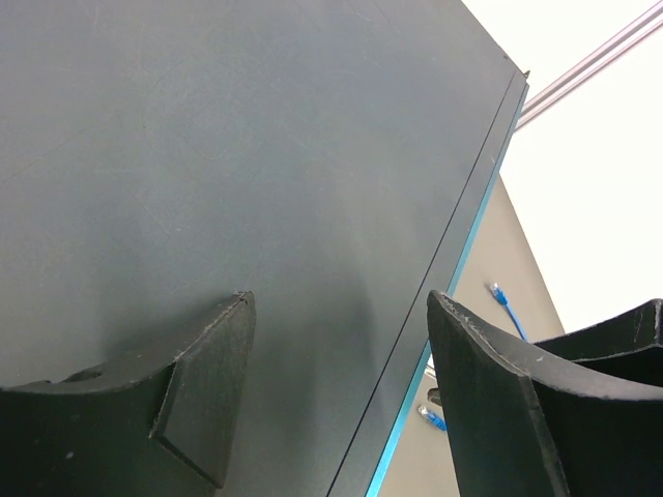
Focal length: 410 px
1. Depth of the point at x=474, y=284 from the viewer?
69.4 cm
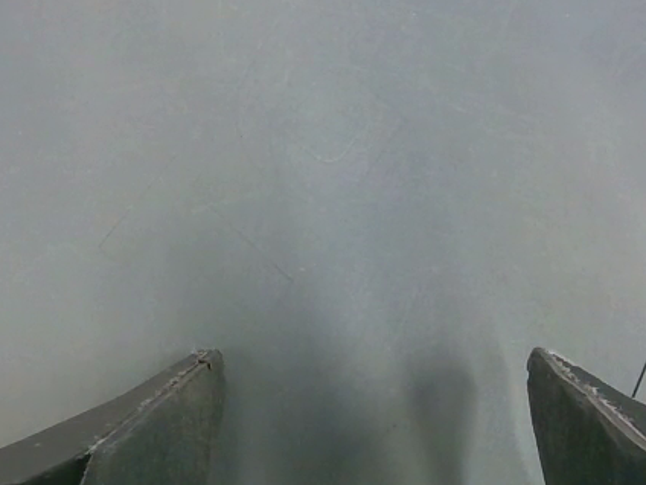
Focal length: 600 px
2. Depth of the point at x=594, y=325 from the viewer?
17.3 cm
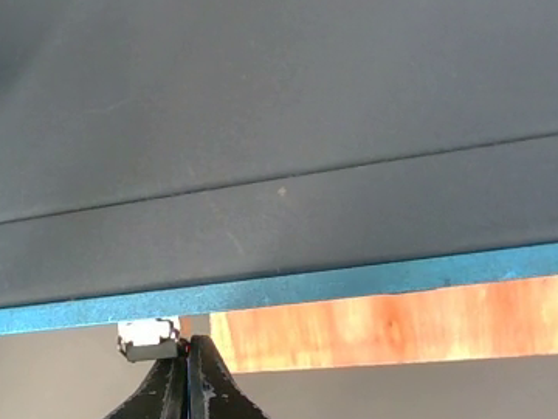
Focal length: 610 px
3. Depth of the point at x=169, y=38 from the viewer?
10.3 cm
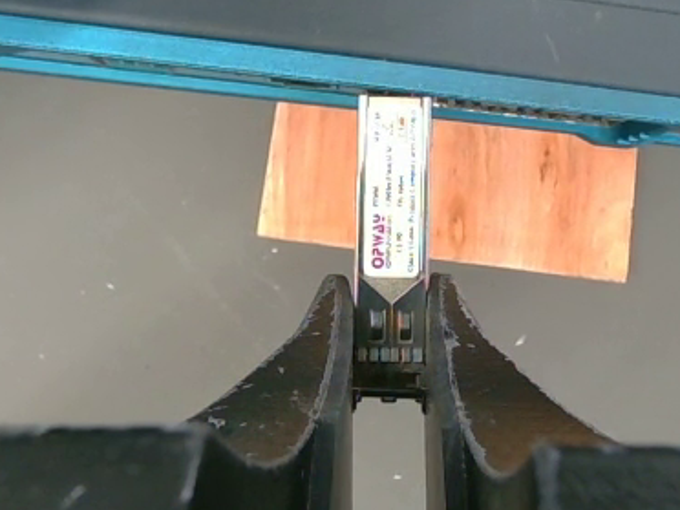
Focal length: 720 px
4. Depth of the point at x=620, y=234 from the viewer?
42.4 cm
